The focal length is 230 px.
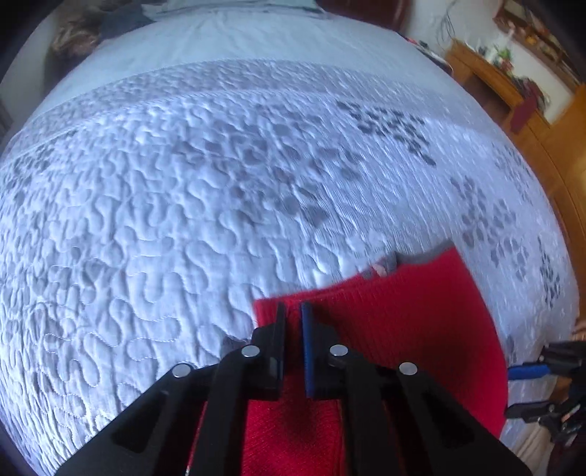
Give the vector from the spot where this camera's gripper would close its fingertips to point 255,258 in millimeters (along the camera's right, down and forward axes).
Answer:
(-27, -28, 38)

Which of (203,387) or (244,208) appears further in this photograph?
(244,208)

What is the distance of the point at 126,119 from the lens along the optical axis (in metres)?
0.203

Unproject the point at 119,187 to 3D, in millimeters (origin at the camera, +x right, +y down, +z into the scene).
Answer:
(-170, -61, 166)

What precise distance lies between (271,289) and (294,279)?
0.064 feet

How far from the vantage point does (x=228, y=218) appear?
0.588 feet

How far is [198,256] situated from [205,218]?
3.4cm

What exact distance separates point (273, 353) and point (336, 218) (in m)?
0.146

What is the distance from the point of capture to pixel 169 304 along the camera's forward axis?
0.461 ft

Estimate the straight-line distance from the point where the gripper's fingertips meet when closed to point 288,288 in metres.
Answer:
0.034

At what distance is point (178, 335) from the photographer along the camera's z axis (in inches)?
5.22

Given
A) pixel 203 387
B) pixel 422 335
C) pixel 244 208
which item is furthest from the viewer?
pixel 244 208

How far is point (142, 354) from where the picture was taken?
11.9cm

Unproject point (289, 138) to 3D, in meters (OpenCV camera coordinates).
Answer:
(-0.003, -0.130, 0.240)

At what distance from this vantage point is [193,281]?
0.497 feet

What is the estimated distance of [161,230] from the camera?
0.531ft

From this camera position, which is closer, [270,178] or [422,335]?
[422,335]

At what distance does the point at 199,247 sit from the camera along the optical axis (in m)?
0.163

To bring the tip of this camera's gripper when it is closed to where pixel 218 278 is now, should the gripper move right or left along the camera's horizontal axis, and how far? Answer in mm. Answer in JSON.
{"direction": "left", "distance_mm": 53}

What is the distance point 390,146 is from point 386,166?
0.175 ft

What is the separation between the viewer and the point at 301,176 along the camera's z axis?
0.217m

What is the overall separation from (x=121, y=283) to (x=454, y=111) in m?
0.740

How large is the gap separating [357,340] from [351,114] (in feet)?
1.041

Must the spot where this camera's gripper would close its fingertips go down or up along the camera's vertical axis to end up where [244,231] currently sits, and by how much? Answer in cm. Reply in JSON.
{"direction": "up", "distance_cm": 4.9}

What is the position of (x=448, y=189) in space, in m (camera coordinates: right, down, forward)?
(0.230, -0.089, 0.265)

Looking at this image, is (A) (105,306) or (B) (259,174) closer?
(A) (105,306)

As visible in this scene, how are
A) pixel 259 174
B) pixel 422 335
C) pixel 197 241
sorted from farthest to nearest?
pixel 259 174, pixel 197 241, pixel 422 335
